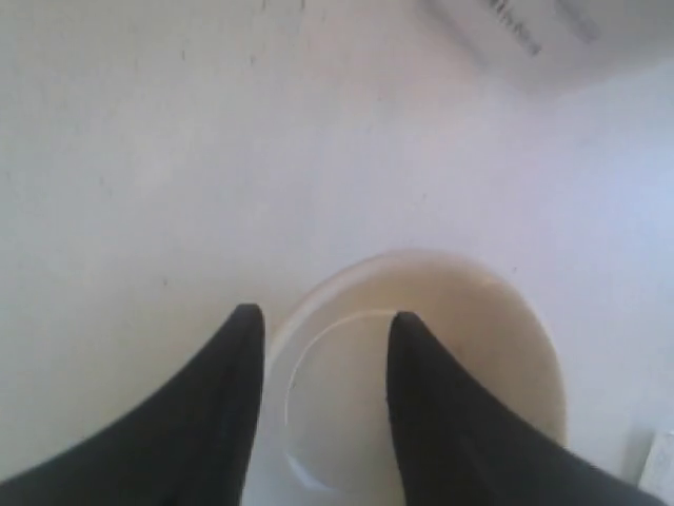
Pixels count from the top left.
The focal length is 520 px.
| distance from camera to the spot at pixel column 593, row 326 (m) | 0.281 |
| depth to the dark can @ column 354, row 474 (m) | no dark can visible |
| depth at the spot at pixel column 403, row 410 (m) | 0.102 |
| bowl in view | yes |
